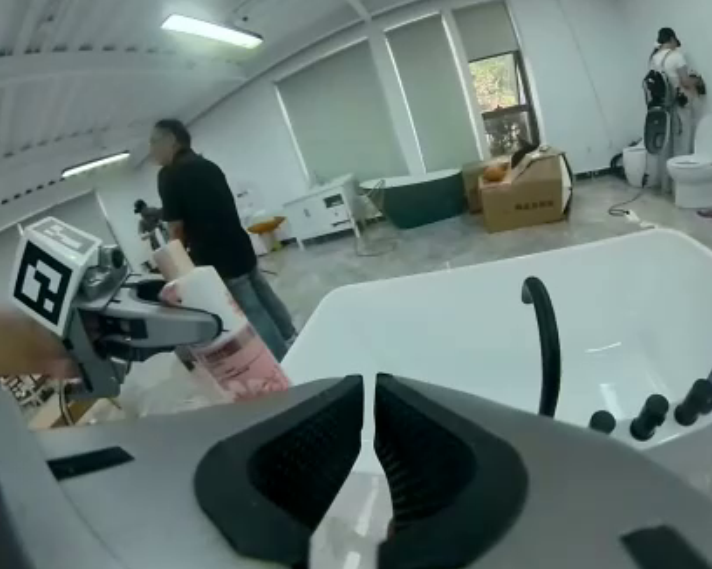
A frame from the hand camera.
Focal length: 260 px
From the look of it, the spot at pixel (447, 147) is 314cm from the camera.
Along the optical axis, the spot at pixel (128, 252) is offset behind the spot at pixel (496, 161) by 186cm.
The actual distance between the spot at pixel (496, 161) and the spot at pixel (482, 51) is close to 158cm.
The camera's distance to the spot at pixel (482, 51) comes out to 234cm.
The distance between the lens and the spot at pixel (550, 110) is 238cm.
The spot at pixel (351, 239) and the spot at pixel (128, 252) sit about 457cm from each other.
